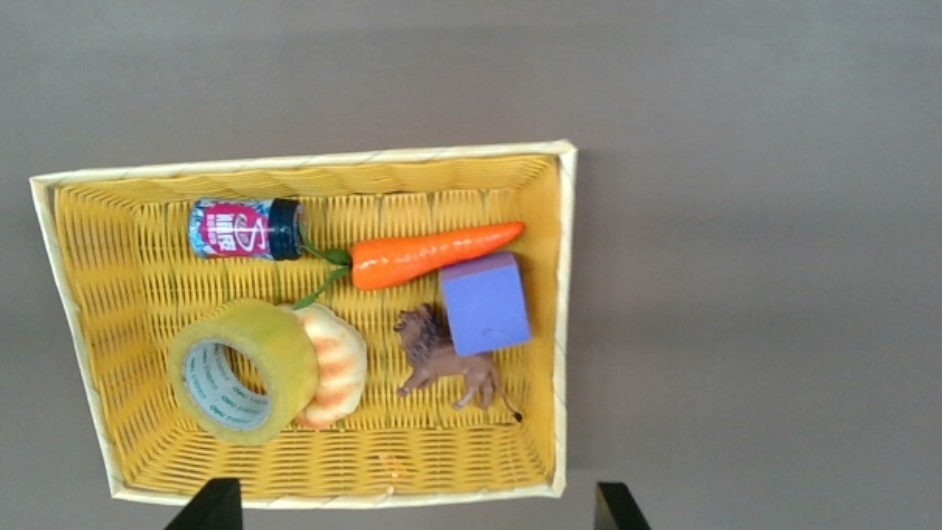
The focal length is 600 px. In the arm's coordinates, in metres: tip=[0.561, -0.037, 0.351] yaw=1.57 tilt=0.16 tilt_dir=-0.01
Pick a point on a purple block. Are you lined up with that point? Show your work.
Purple block: pixel (485, 302)
Going straight down, the gripper lands at: (446, 243)
Error right in the picture ≈ 0.030 m
Error up in the picture ≈ -0.039 m
Picture right, in the arm's axes = (cos(yaw), sin(yaw)) = (cos(1.57), sin(1.57)) = (0.001, 1.000)
Picture up, in the arm's axes = (-sin(yaw), cos(yaw)) = (-1.000, 0.001)
Move = error right × picture right + error up × picture up = 0.030 × (0.001, 1.000) + (-0.039) × (-1.000, 0.001) = (0.039, 0.030) m
Goal = tip + move = (0.561, -0.037) + (0.039, 0.030) = (0.600, -0.007) m
Length of the move = √(0.039² + 0.030²) = 0.049 m
Lined up (within 0.02 m)? 0.049 ≥ 0.02, so no
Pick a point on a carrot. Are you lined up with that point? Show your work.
Carrot: pixel (429, 255)
Going straight down, the gripper lands at: (446, 243)
Error right in the picture ≈ -0.013 m
Error up in the picture ≈ -0.009 m
Picture right, in the arm's axes = (cos(yaw), sin(yaw)) = (cos(1.57), sin(1.57)) = (0.001, 1.000)
Picture up, in the arm's axes = (-sin(yaw), cos(yaw)) = (-1.000, 0.001)
Move = error right × picture right + error up × picture up = -0.013 × (0.001, 1.000) + (-0.009) × (-1.000, 0.001) = (0.009, -0.013) m
Goal = tip + move = (0.561, -0.037) + (0.009, -0.013) = (0.570, -0.050) m
Length of the move = √(0.009² + (-0.013)²) = 0.016 m
Lined up (within 0.02 m)? 0.016 < 0.02, so yes
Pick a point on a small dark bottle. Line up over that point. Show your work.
Small dark bottle: pixel (246, 229)
Going straight down, the gripper lands at: (446, 243)
Error right in the picture ≈ -0.150 m
Error up in the picture ≈ 0.017 m
Picture right, in the arm's axes = (cos(yaw), sin(yaw)) = (cos(1.57), sin(1.57)) = (0.001, 1.000)
Picture up, in the arm's axes = (-sin(yaw), cos(yaw)) = (-1.000, 0.001)
Move = error right × picture right + error up × picture up = -0.150 × (0.001, 1.000) + 0.017 × (-1.000, 0.001) = (-0.017, -0.150) m
Goal = tip + move = (0.561, -0.037) + (-0.017, -0.150) = (0.544, -0.187) m
Length of the move = √((-0.017)² + (-0.150)²) = 0.151 m
Lined up already (within 0.02 m)? 0.151 ≥ 0.02, so no
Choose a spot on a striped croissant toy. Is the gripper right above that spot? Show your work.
Striped croissant toy: pixel (334, 362)
Going straight down, the gripper lands at: (446, 243)
Error right in the picture ≈ -0.093 m
Error up in the picture ≈ -0.098 m
Picture right, in the arm's axes = (cos(yaw), sin(yaw)) = (cos(1.57), sin(1.57)) = (0.001, 1.000)
Picture up, in the arm's axes = (-sin(yaw), cos(yaw)) = (-1.000, 0.001)
Move = error right × picture right + error up × picture up = -0.093 × (0.001, 1.000) + (-0.098) × (-1.000, 0.001) = (0.098, -0.093) m
Goal = tip + move = (0.561, -0.037) + (0.098, -0.093) = (0.659, -0.130) m
Length of the move = √(0.098² + (-0.093)²) = 0.135 m
Lined up (within 0.02 m)? 0.135 ≥ 0.02, so no
